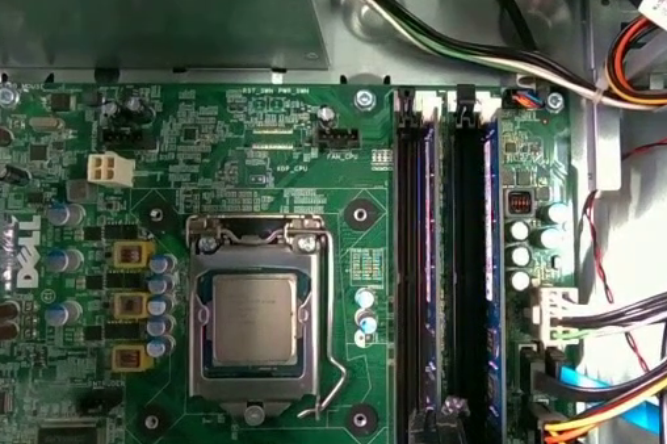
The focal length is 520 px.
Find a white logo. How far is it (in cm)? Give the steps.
Position in the image: (29, 256)
Endpoints: (27, 288), (30, 221)
Size in the image = √((30 - 27)² + (288 - 221)²) = 67 px
Actual size ≈ 2.4 cm
Distance = focal length · actual size / size in the image = 520 · 2.4 / 67 = 18.6 cm
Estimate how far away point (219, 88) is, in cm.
19.5
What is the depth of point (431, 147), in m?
0.19
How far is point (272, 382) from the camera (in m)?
0.18
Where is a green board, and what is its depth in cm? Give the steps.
Position in the image: (236, 151)
Endpoints: (20, 306), (389, 306)
Size in the image = 389 - 20 = 369 px
Actual size ≈ 13.4 cm
Distance = focal length · actual size / size in the image = 520 · 13.4 / 369 = 18.9 cm
